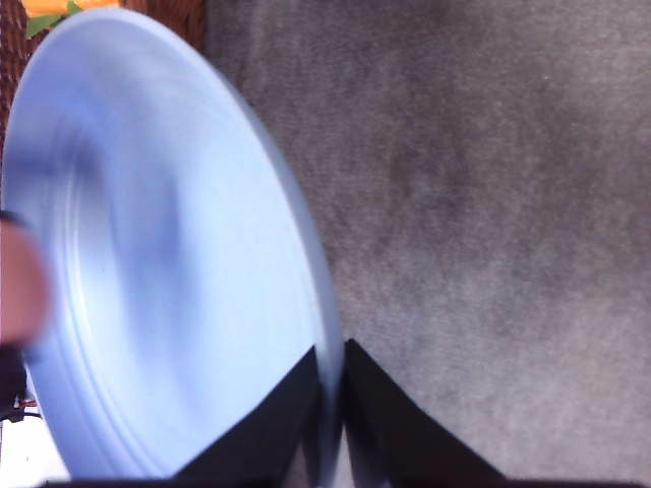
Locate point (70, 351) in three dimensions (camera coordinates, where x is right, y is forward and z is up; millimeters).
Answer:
(-119, 209, -49)

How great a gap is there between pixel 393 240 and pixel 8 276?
0.16 m

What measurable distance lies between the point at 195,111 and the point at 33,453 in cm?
51.1

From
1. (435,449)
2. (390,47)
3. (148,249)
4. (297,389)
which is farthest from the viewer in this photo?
(390,47)

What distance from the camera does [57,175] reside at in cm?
19.9

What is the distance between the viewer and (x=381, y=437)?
0.245 feet

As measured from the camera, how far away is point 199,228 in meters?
0.16

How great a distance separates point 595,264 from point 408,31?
0.12m

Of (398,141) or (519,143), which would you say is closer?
(519,143)

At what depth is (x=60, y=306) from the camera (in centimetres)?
21.2

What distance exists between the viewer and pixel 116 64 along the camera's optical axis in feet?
0.48

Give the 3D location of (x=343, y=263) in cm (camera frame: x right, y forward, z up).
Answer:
(0.4, 22.4, -1.0)

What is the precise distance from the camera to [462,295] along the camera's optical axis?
0.19 m

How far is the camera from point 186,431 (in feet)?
0.57

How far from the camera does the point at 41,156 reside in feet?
0.63

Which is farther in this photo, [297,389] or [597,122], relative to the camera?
[597,122]

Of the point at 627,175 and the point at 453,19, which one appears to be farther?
the point at 453,19

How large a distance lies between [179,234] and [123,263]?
1.76 inches

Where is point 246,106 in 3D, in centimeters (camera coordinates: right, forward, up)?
(-1.9, 9.9, 2.9)

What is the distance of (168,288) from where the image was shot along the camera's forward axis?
0.18 meters

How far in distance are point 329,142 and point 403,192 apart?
0.05 metres

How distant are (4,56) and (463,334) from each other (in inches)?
14.94

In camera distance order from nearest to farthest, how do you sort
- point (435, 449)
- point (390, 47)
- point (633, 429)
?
point (435, 449) → point (633, 429) → point (390, 47)
